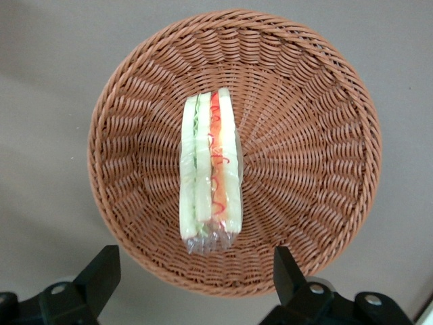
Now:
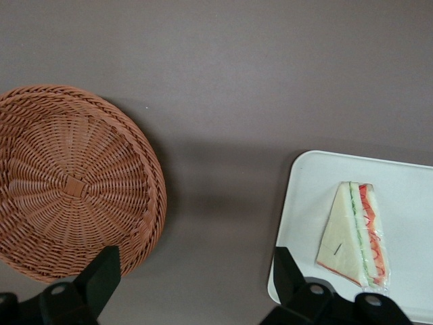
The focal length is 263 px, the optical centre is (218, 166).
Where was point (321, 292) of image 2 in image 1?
on the gripper
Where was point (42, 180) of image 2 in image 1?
hidden
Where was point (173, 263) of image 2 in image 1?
hidden
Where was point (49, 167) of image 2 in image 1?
hidden
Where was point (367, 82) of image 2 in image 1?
out of view
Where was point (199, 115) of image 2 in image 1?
[413, 118]
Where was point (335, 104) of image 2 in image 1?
out of view
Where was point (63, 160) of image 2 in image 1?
hidden
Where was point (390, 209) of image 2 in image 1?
out of view
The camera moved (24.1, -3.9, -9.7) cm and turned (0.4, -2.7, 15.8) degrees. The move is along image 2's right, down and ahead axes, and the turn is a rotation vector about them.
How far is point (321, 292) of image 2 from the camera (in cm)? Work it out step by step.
Match in image 1: it moves with the camera, so can't triangulate
Depth ≈ 10.0 cm
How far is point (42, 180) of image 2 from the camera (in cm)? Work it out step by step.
Match in image 1: hidden, so can't triangulate
Depth ≈ 39.9 cm
